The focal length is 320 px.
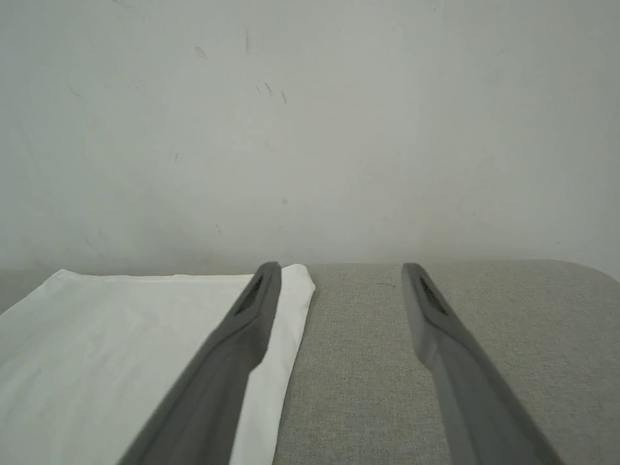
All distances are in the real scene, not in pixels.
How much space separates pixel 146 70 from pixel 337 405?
1.513ft

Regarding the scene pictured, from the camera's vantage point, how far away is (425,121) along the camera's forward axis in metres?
0.407

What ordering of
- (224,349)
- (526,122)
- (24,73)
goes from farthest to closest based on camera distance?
(24,73), (526,122), (224,349)

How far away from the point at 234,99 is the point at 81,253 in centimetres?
45.7

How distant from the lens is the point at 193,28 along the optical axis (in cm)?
39.7

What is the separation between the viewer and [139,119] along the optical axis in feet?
1.565

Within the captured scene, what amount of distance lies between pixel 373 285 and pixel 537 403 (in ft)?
0.626

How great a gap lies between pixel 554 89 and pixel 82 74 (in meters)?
0.617

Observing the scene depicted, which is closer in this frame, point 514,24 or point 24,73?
point 514,24

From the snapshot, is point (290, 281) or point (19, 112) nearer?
point (290, 281)

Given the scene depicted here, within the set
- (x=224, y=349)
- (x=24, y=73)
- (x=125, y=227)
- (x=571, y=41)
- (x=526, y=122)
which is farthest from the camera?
(x=125, y=227)

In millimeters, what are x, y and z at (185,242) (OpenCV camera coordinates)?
(-220, 19, 593)

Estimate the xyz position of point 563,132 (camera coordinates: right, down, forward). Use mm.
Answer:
(332, -132, 381)

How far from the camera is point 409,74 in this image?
1.249ft

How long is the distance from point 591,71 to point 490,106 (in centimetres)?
12.0

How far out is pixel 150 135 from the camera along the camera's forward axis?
48.9 cm

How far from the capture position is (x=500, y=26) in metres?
0.335

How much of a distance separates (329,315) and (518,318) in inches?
7.51

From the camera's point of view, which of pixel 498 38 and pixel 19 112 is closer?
pixel 498 38

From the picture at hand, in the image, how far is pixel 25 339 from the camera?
35.5 centimetres

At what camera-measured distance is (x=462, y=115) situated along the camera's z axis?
0.395 meters

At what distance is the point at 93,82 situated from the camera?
18.03 inches

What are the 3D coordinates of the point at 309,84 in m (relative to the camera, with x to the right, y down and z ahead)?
(0.000, -0.188, 0.410)
